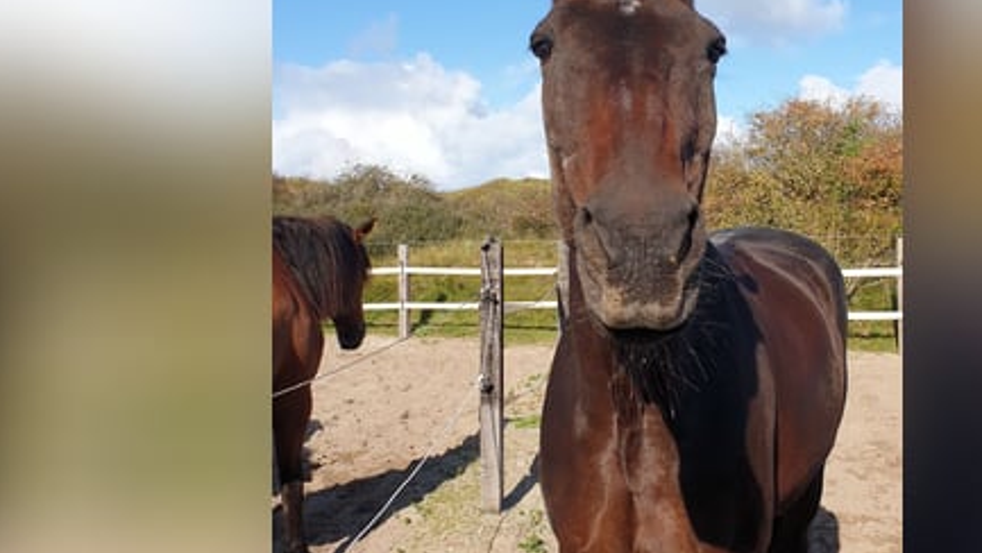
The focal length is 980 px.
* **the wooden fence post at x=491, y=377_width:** 11 centimeters
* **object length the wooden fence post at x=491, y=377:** 128 centimeters
